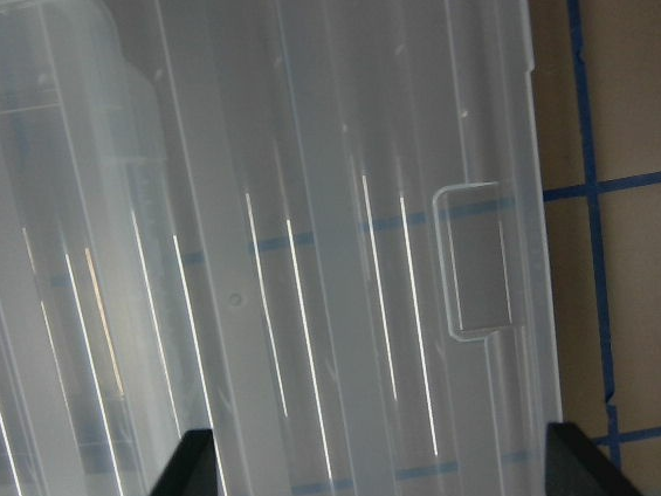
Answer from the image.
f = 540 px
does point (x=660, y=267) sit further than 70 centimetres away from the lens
No.
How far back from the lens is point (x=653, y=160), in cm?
46.9 centimetres.
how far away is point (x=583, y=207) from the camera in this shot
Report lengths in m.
0.477 metres.
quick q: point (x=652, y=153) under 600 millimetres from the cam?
Yes.
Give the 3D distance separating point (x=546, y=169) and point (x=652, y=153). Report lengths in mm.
92 millimetres.
